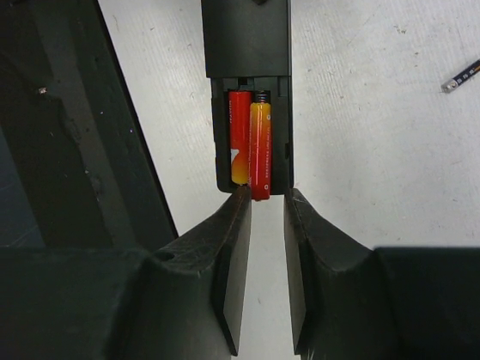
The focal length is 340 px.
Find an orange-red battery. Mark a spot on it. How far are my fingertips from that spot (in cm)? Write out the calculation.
Where the fingertips would meet: pixel (266, 195), depth ≈ 14.9 cm
Orange-red battery: pixel (260, 108), depth ≈ 14.8 cm
Ahead = object depth − fingertip depth = 14.8 − 14.9 = -0.1 cm
Right of the fingertips ≈ -0.2 cm
Down from the fingertips ≈ -3.8 cm
Total distance = √(ahead² + right² + down²) = √((-0.1)² + (-0.2)² + (-3.8)²) = 3.8 cm
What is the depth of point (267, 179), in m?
0.151
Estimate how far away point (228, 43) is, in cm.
14.7
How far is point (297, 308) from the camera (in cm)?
8.4
